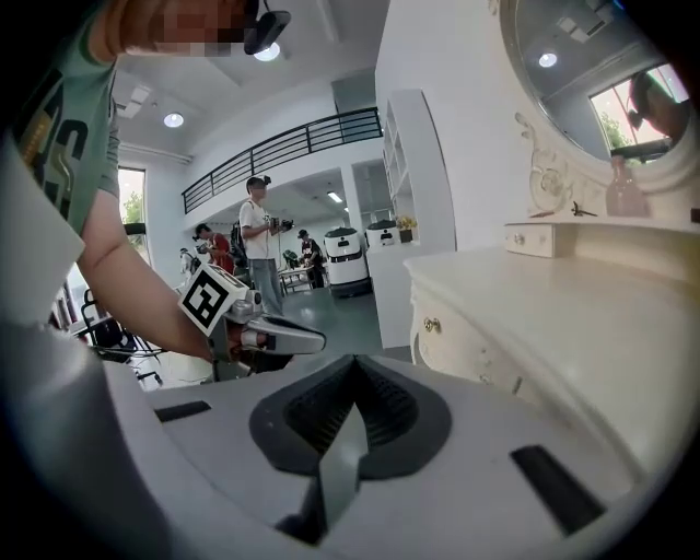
Which one's further back, the point at (342, 214) or the point at (427, 207)?
[a] the point at (342, 214) [b] the point at (427, 207)
-> a
Estimate the distance that separates the point at (393, 335) and the point at (342, 214).
[a] 440.3 cm [b] 236.0 cm
-> a
Of the point at (266, 341) and the point at (416, 212), which has the smaller depth?
[a] the point at (416, 212) [b] the point at (266, 341)
-> b
Between the point at (405, 298) and the point at (331, 319), which is nearer the lens?
[a] the point at (405, 298) [b] the point at (331, 319)
-> a
